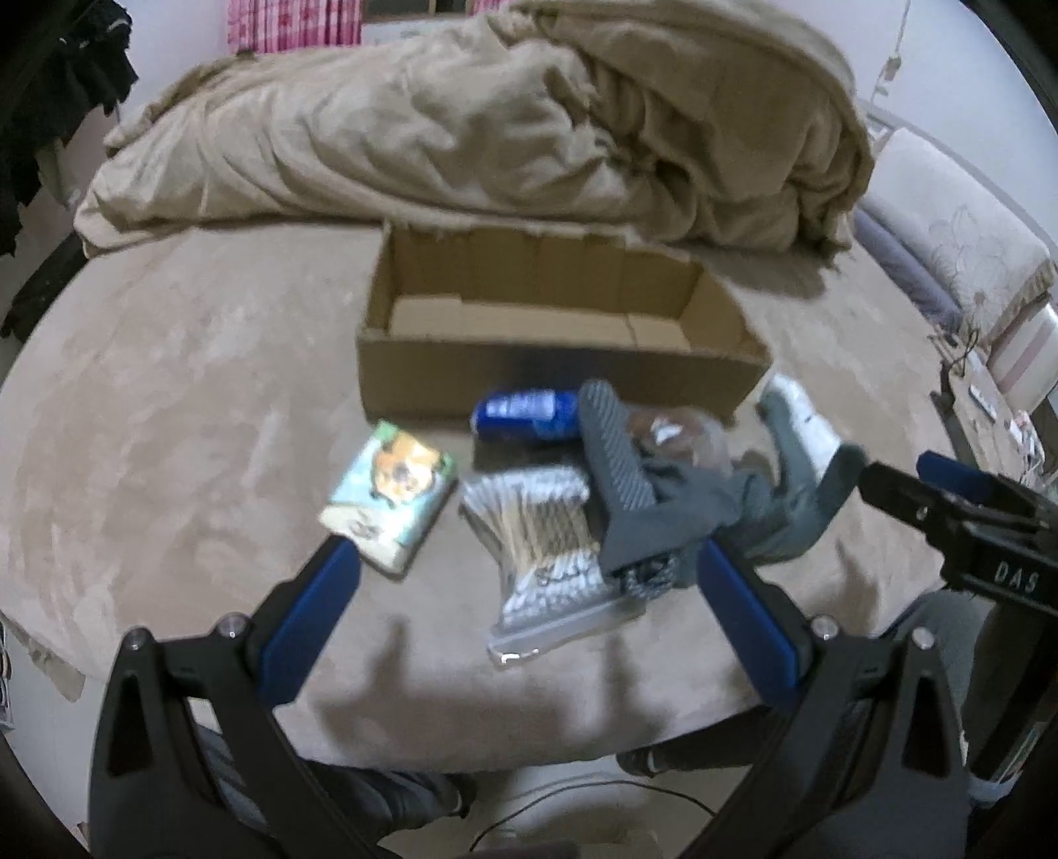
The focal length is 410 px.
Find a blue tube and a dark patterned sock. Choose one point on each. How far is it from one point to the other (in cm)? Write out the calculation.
Blue tube: at (523, 413), depth ≈ 19.1 cm
Dark patterned sock: at (615, 463), depth ≈ 18.4 cm
Offset in the image plane ≈ 4.8 cm
Depth offset = 19.1 - 18.4 = 0.7 cm
Distance = √(offset in the image plane² + depth offset²) = √(4.8² + 0.7²) = 4.9 cm
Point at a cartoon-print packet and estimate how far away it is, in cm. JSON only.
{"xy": [391, 506], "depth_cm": 17.9}
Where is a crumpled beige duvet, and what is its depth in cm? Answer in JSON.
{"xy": [463, 126], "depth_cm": 30.2}
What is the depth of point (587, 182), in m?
0.36
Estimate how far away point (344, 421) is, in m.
0.23
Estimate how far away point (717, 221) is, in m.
0.43
